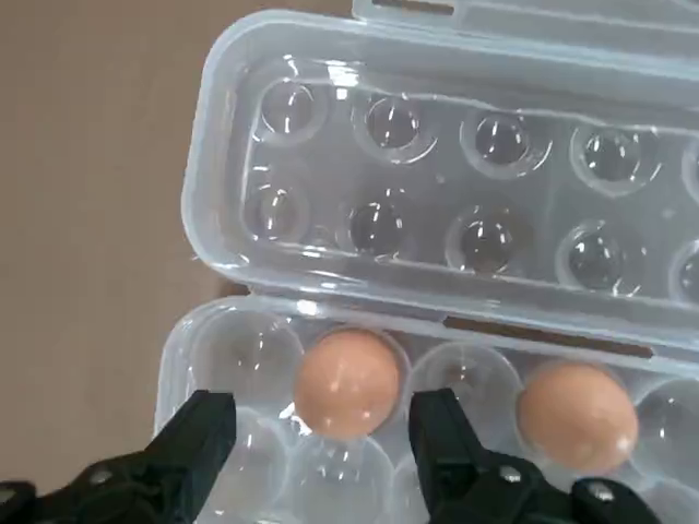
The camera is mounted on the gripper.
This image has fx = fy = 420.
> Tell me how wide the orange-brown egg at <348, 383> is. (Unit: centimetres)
4.5 centimetres
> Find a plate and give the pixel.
not visible
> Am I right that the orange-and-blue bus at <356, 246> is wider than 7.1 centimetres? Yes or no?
no orange-and-blue bus in view
